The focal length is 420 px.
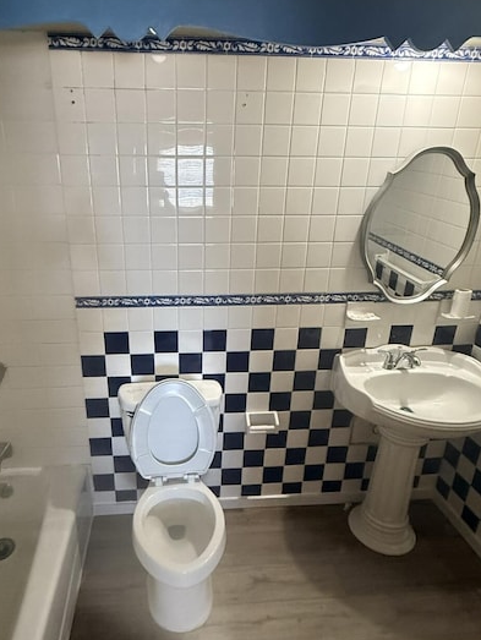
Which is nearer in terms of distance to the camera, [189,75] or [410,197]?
[189,75]

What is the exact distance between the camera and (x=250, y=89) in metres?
1.35

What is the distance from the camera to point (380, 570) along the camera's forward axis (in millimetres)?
1620

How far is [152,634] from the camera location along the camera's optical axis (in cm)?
131

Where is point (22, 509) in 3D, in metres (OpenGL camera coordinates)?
(-0.88, -0.76, -1.55)

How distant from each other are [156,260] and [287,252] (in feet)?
1.55

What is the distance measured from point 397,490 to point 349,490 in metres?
0.28

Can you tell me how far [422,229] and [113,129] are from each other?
3.71ft

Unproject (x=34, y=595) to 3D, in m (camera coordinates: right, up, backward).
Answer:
(-0.59, -0.79, -1.09)

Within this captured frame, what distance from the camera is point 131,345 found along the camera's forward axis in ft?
5.00

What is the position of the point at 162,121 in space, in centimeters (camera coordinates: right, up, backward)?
(-25, 62, -133)

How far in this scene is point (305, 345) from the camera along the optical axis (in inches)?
65.2

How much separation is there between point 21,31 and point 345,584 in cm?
212

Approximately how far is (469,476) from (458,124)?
134 cm

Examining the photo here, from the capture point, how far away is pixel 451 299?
1.71 metres

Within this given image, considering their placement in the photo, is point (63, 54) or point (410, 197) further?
point (410, 197)

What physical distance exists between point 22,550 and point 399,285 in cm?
176

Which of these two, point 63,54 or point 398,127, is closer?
point 63,54

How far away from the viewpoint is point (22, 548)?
1.48m

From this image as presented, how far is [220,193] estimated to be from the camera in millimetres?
1432

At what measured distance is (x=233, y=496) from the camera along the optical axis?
1.82 m
